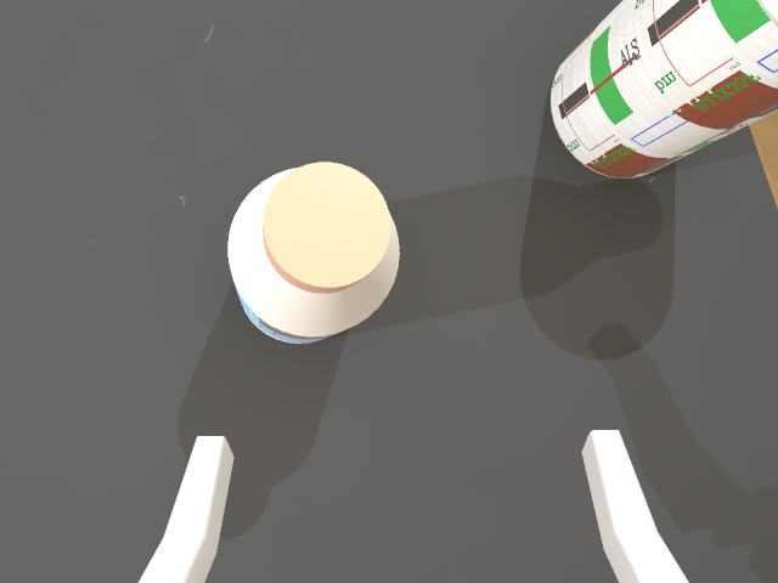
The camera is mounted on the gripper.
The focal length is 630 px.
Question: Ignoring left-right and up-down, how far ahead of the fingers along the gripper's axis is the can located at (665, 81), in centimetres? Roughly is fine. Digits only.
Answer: 13

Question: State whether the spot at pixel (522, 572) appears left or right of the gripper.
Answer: right

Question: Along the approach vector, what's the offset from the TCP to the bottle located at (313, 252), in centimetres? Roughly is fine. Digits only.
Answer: 4

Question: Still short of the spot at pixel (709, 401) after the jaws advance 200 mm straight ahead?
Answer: No.

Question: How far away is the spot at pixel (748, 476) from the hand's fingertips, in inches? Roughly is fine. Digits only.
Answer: 9

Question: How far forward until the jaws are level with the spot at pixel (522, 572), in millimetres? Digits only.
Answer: 25

